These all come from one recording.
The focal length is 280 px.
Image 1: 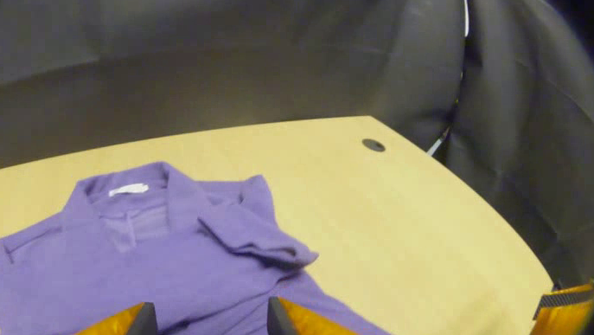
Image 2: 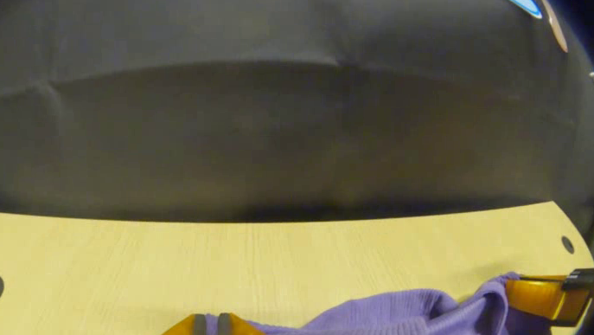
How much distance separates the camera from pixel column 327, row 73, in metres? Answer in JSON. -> {"estimate_m": 0.271}
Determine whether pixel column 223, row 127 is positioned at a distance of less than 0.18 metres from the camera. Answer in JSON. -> {"estimate": false}
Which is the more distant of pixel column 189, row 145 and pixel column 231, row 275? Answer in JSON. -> {"estimate": "pixel column 189, row 145"}
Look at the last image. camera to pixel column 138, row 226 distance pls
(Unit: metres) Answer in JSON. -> {"estimate_m": 0.255}
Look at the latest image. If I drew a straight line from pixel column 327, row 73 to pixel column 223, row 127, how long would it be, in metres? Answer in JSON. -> {"estimate_m": 0.126}
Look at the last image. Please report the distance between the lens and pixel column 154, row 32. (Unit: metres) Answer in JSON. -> {"estimate_m": 0.221}
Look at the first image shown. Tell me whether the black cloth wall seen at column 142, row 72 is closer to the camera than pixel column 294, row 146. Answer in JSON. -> {"estimate": true}
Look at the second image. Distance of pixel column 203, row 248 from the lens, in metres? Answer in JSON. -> {"estimate_m": 0.246}
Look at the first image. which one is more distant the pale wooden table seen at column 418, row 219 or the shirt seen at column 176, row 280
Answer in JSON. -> {"estimate": "pale wooden table"}
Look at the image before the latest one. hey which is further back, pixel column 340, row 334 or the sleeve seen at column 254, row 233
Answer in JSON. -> {"estimate": "sleeve seen at column 254, row 233"}
